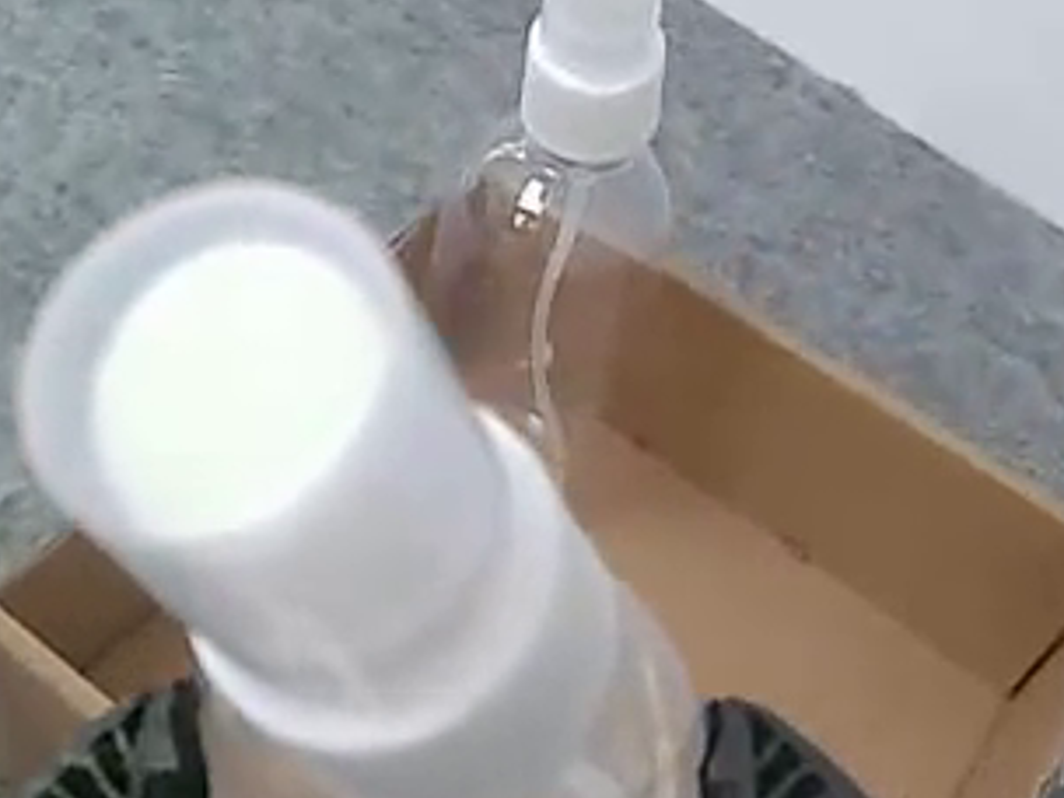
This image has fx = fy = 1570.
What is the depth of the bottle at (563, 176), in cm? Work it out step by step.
True span ≈ 3.6 cm
Edges: (488, 146), (670, 219)
Span in the image = √((670 − 488)² + (219 − 146)²) = 196 px
Depth = focal length × true span / span in the image = 1570 × 3.6 / 196 = 28.8 cm
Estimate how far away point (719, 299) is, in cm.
32.7
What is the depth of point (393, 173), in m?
0.41
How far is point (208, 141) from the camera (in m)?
0.40
